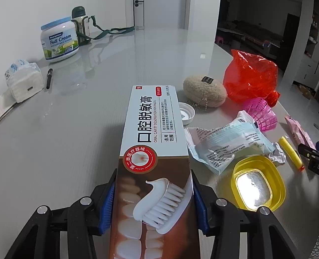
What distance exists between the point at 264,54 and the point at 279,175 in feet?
15.024

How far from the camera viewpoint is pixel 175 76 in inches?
12.68

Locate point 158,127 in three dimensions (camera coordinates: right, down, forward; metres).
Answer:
(-0.001, -0.002, 0.126)

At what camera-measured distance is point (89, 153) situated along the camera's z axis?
17.7 centimetres

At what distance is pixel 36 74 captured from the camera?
257 millimetres

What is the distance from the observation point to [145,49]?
460 mm

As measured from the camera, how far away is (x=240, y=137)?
0.151 metres

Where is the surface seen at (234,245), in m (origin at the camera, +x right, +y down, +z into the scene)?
(0.032, 0.047, 0.044)

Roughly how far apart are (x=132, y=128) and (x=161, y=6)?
2.443 meters

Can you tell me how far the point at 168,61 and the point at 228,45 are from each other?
14.124 ft

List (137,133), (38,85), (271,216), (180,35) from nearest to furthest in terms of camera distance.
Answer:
(271,216)
(137,133)
(38,85)
(180,35)

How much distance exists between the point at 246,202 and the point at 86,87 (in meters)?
0.337

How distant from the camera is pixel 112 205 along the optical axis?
8.2cm

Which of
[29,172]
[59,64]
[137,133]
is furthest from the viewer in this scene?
[59,64]

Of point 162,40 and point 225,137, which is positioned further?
point 162,40

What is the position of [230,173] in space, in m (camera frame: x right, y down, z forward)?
(0.087, 0.053, 0.165)

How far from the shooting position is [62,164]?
162mm

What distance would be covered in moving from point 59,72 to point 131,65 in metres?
0.224

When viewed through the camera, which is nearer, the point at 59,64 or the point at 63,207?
the point at 63,207

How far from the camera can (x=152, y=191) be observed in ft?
0.292

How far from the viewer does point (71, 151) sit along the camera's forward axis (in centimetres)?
17.6

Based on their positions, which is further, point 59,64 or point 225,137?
point 59,64

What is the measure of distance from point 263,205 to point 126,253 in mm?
158
